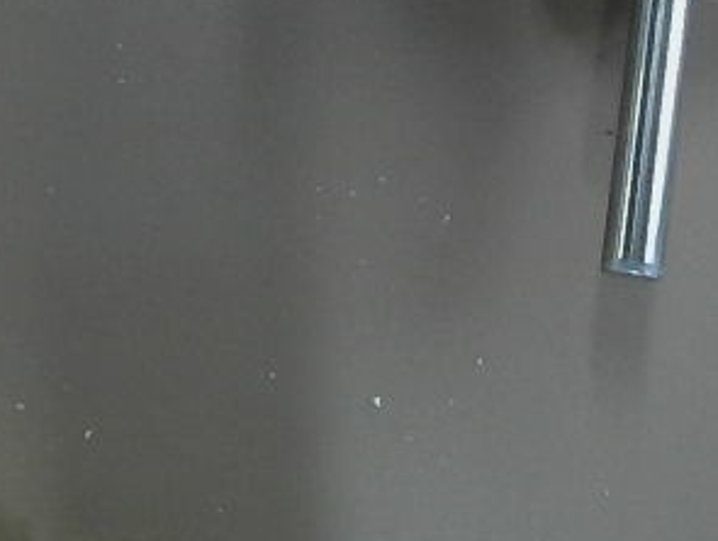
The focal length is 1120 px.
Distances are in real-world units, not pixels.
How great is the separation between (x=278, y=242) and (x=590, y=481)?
0.133m

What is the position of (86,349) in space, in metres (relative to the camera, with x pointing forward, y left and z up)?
(0.396, 0.091, -0.026)

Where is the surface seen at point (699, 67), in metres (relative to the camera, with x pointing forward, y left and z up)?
(0.375, -0.117, 0.070)

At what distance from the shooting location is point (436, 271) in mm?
386

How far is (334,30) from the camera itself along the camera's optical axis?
386mm

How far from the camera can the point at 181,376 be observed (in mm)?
394

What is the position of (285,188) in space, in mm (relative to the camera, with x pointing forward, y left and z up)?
(389, 25, 28)

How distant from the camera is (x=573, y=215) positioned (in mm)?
381

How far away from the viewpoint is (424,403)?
38.8cm

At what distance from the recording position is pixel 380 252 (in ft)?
1.270

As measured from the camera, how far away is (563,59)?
0.379 m

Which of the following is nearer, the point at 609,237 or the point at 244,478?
the point at 609,237

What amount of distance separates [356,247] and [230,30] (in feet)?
0.284

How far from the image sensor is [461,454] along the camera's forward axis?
38.7 centimetres

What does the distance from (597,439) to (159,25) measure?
206 mm

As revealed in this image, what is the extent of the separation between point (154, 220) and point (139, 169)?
0.060 ft

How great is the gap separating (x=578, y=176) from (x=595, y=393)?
7.4 cm

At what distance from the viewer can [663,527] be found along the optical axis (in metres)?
0.382

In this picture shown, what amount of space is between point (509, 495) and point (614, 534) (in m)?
0.038

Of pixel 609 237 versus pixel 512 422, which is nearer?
pixel 609 237
